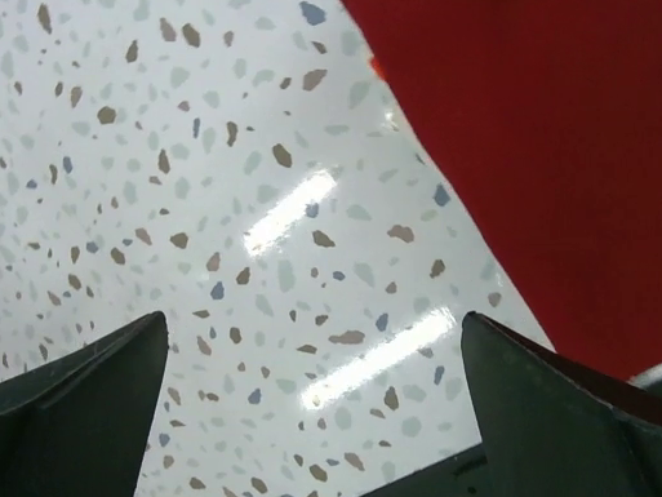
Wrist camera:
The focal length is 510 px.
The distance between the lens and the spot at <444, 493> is 16.1 inches.
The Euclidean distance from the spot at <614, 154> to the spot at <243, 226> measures 10.7 inches.
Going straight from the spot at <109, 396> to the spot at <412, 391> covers 12.9 inches.
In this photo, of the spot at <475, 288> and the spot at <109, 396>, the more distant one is the spot at <475, 288>.
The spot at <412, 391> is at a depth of 15.8 inches.
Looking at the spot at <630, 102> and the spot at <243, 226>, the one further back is the spot at <243, 226>.
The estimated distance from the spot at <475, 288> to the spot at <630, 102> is 6.3 inches.
